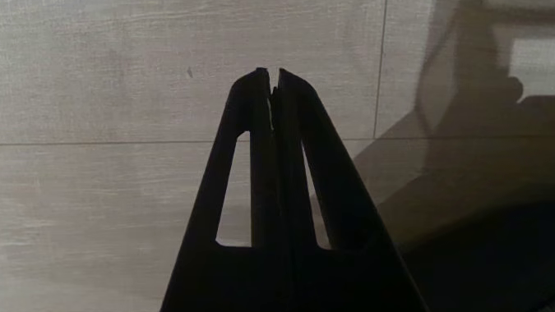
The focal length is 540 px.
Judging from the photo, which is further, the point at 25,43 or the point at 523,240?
the point at 523,240

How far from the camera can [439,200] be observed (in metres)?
0.519

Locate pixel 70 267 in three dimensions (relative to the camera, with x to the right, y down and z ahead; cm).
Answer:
(-20.7, 11.1, 52.7)

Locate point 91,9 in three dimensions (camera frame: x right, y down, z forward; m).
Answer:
(-0.149, -0.118, 0.410)

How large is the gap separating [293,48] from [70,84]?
190mm

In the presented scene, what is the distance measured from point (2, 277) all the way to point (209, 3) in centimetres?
35.2

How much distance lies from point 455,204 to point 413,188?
0.044 m

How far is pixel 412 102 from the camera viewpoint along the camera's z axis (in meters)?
0.470

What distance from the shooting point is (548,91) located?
1.553 feet

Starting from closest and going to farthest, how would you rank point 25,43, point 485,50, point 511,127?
1. point 25,43
2. point 485,50
3. point 511,127

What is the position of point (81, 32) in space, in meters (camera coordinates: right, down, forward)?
(-0.159, -0.101, 0.418)

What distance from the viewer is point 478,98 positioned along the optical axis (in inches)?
18.59

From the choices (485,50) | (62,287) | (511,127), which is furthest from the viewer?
(62,287)

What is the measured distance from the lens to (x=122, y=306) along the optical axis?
55.5 centimetres

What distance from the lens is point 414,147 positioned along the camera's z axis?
490mm

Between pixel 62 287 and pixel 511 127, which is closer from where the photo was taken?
pixel 511 127

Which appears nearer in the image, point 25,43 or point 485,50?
point 25,43

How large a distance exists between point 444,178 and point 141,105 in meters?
0.280

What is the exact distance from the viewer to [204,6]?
41.6cm

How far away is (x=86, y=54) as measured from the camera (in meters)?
0.427

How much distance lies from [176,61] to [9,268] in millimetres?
280

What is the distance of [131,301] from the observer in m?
0.552
